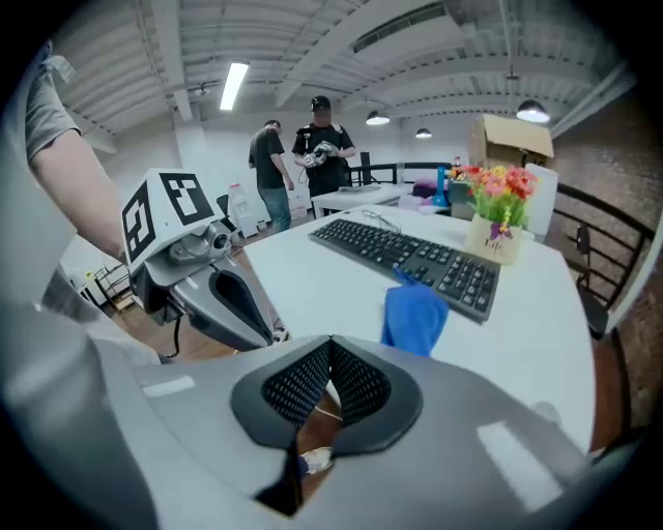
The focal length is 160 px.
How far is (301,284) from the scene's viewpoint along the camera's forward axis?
0.28m

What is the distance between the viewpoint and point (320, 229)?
0.45 meters

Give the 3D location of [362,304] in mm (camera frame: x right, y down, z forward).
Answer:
(43, 62, 217)

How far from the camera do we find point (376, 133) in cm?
367.1

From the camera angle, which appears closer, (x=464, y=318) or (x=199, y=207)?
(x=199, y=207)

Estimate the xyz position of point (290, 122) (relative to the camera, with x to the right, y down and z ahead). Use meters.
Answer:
(-0.920, -3.083, 2.741)

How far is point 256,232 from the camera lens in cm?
303.8

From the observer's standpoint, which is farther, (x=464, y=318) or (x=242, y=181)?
(x=242, y=181)

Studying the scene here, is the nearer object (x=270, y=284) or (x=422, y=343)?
(x=422, y=343)

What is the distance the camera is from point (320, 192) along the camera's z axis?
4.503 feet

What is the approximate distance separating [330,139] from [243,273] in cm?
145.2

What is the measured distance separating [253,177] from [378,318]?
353.5 centimetres

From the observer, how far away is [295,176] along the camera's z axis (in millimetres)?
3264

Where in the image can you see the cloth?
(414,315)

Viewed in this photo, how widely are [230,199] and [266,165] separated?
6.168ft

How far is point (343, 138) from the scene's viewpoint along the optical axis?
1.18m

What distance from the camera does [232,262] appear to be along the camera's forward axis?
0.17 metres

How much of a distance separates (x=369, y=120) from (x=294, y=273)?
12.859ft
